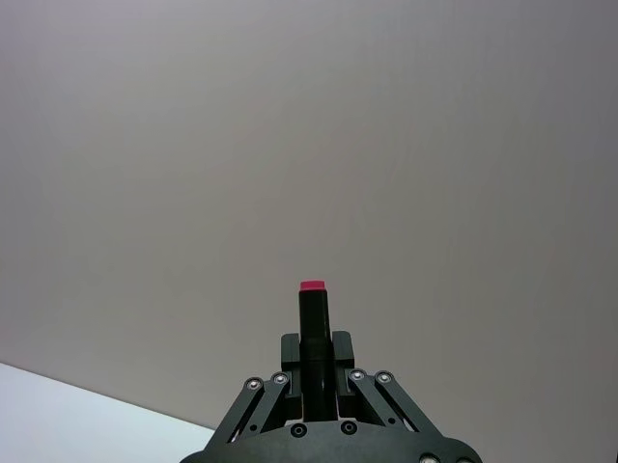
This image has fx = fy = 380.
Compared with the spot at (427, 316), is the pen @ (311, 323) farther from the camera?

no

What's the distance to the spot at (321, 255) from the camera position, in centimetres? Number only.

38.5

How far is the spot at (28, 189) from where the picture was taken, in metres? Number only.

0.543

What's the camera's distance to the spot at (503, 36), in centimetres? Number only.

29.2

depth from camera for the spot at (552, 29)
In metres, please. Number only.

0.280

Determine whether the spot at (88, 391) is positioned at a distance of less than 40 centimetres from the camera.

no

